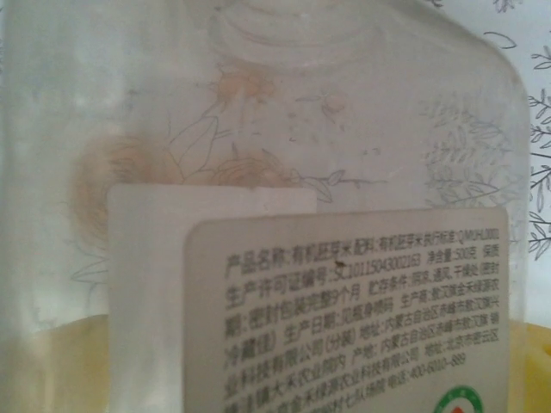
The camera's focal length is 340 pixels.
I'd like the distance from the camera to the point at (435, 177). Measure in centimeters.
approx. 11.0 cm
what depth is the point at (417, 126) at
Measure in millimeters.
approx. 109 mm
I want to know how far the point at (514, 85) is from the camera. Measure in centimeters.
approx. 10.9 cm
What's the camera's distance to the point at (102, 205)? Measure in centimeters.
approx. 10.6 cm
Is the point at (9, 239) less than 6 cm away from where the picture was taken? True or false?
false
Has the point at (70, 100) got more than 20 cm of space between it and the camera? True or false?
false
